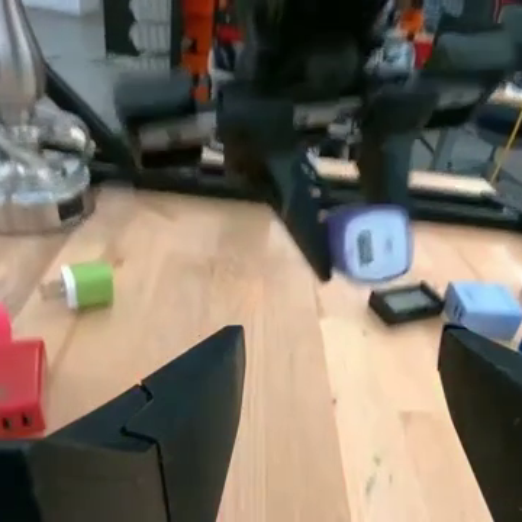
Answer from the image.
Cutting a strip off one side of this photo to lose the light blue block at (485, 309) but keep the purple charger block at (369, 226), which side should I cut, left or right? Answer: right
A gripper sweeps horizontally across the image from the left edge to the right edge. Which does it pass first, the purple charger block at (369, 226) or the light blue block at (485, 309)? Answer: the purple charger block
